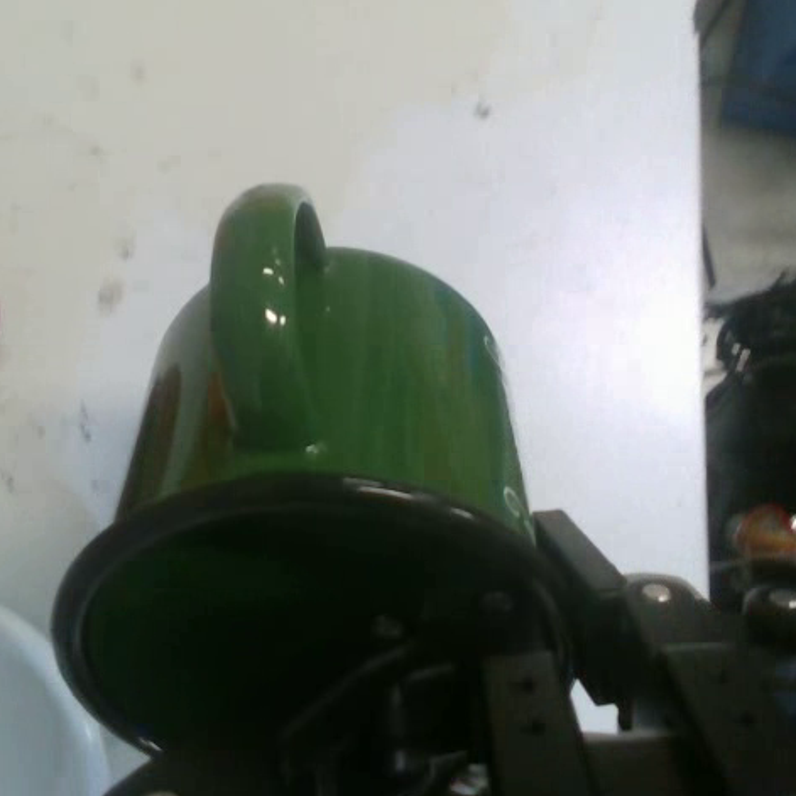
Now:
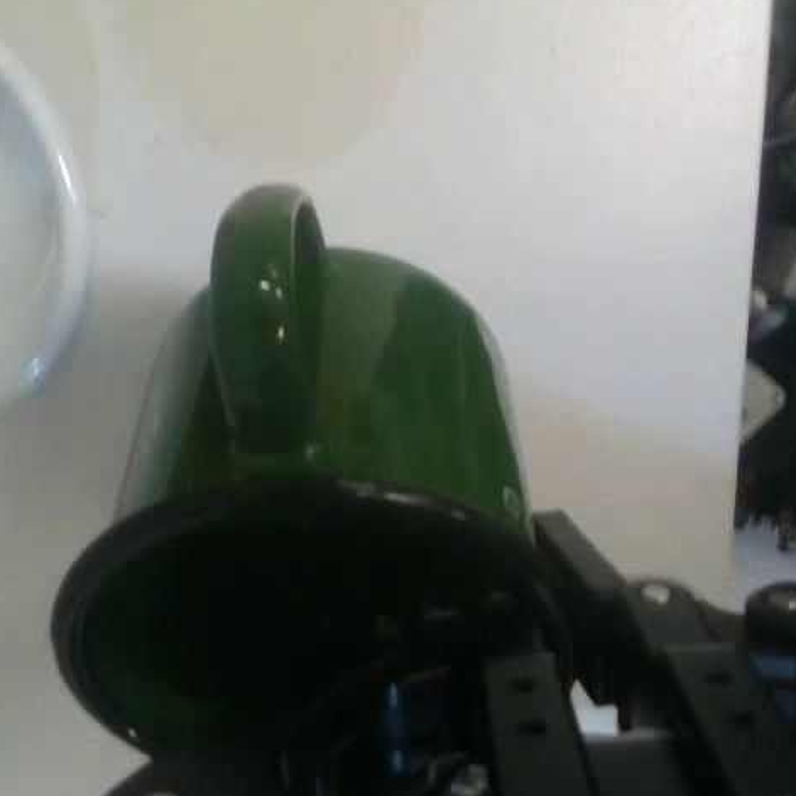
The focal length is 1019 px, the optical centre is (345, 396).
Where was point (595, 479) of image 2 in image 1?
out of view
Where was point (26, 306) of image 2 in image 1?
out of view
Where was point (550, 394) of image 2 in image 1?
out of view
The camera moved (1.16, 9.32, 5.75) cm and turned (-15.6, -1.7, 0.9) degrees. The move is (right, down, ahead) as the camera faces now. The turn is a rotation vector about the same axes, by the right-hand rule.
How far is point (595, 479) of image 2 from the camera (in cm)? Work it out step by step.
In image 1: out of view, so can't triangulate
Depth by eye ~ 38.0 cm
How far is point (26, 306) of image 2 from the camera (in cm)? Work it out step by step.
In image 1: out of view, so can't triangulate
Depth by eye ~ 36.7 cm
